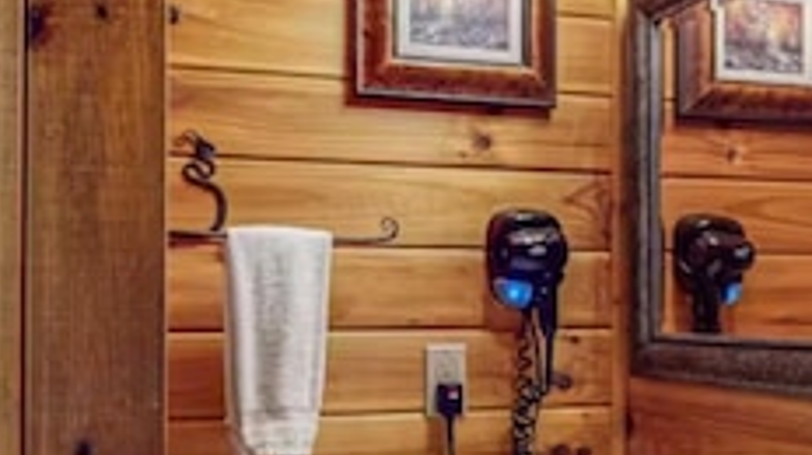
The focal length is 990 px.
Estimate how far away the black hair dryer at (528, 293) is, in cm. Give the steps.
Endpoints: (546, 211), (546, 391)
Real size ≈ 28.4 cm
Size in the image = 391 − 211 = 180 px
Distance = focal length × real size ÷ size in the image = 990 × 28.4 ÷ 180 = 156.2 cm
